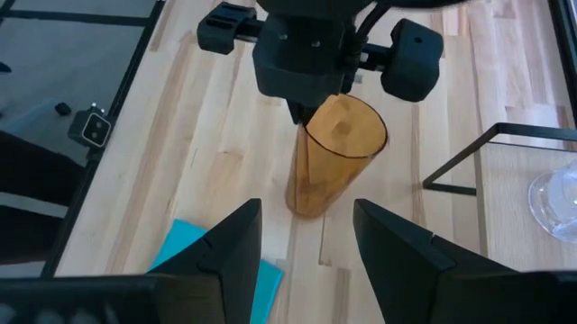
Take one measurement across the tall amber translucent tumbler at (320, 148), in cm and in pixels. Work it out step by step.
True size ≈ 7.7 cm
Opposite edges: (299, 129), (354, 179)
Size in the image = sqrt((354 - 299)^2 + (179 - 129)^2) = 74 px
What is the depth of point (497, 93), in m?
0.471
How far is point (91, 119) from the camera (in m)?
0.442
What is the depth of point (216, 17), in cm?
22.9
